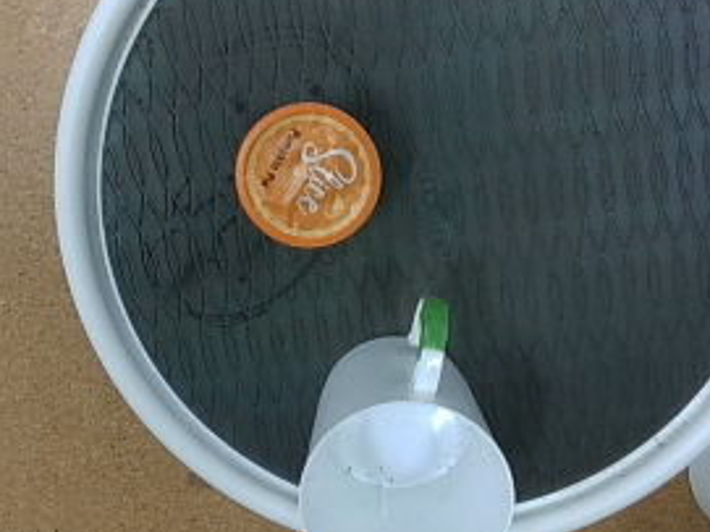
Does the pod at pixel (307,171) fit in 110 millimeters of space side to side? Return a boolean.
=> True
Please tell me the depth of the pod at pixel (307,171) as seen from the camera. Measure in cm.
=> 28.0 centimeters
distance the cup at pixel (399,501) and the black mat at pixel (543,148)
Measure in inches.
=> 6.1 inches
